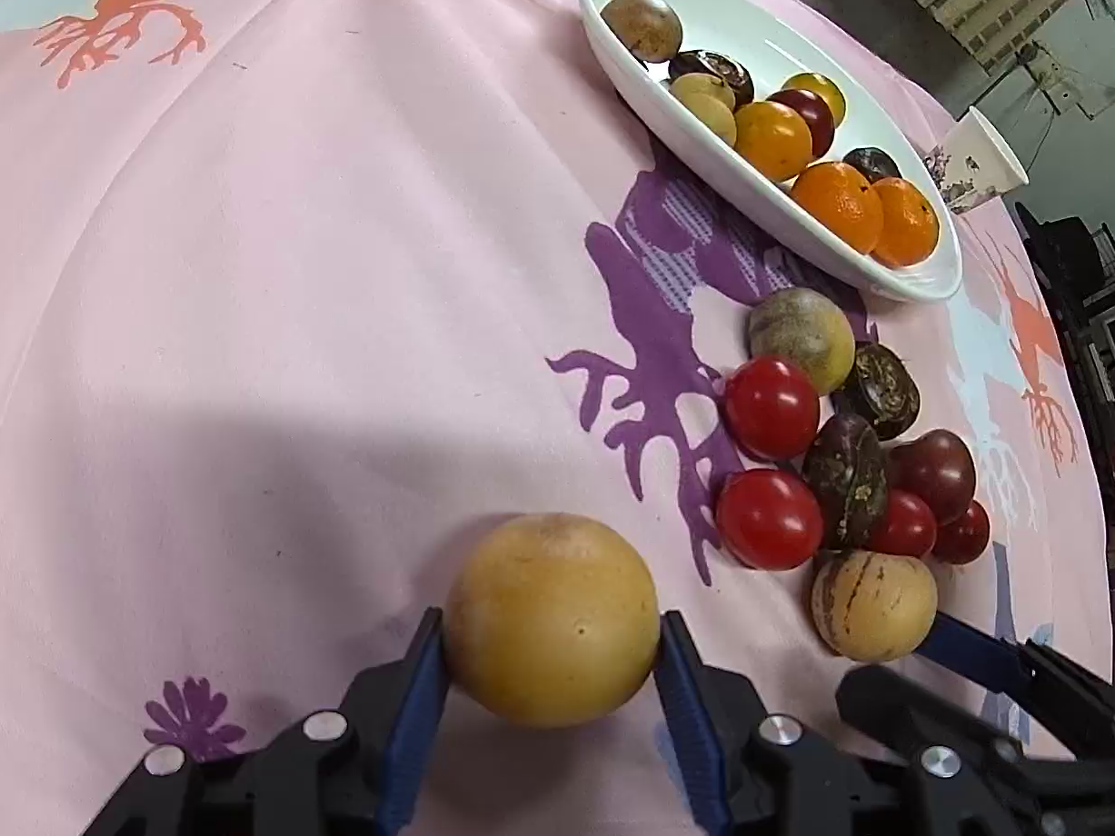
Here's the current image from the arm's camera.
the pink tablecloth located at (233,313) vs the round tan-yellow fruit nearer: The round tan-yellow fruit.
the round tan-yellow fruit - width: 43 mm.
the pink tablecloth / the round tan-yellow fruit located at (552,619) distance: 107 mm.
